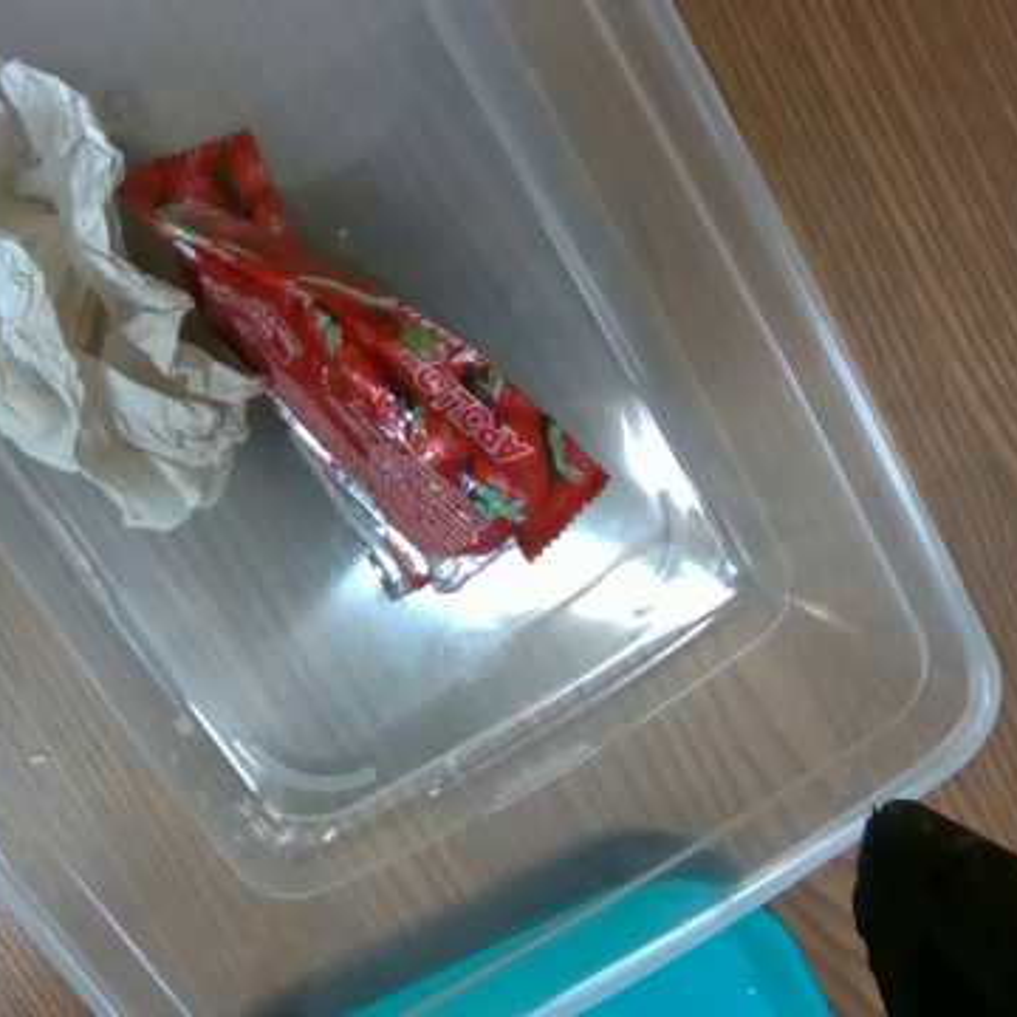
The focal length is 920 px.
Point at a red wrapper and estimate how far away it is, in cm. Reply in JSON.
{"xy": [461, 476], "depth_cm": 22.4}
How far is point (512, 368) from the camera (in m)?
0.27
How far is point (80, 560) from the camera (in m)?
0.27
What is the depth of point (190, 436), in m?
0.23
